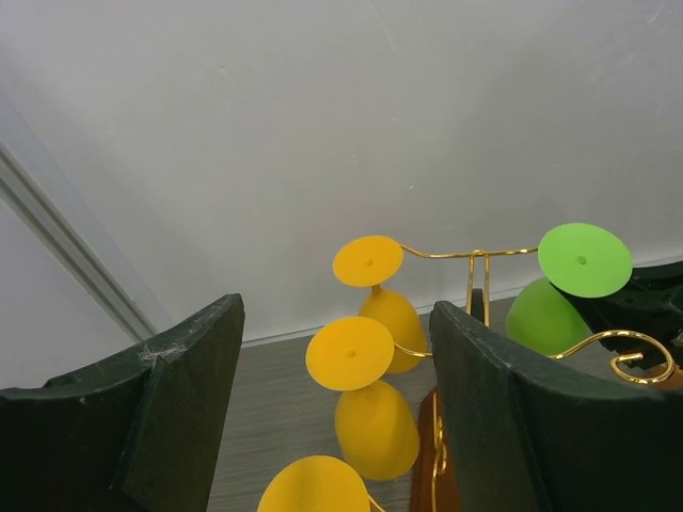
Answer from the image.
Ranking the spot at <81, 438> and the spot at <474, 421> by distance from the camera, which comes out farther? The spot at <474, 421>
Range to the spot at <46, 287>? 21.7 inches
Estimate the camera's range to the spot at <82, 301>. 24.0 inches
For this image, determine the depth of the spot at <634, 257>. 26.6 inches
For this image, determine the depth of the spot at <287, 198>. 22.6 inches
Find the distance between the spot at <287, 198> and the spot at <78, 185>. 10.8 inches
Tell me how far into the scene the spot at <78, 185> sits, measured from the camera. 21.4 inches
How far is it from the spot at <634, 257> over to the spot at <82, 301>? 34.1 inches
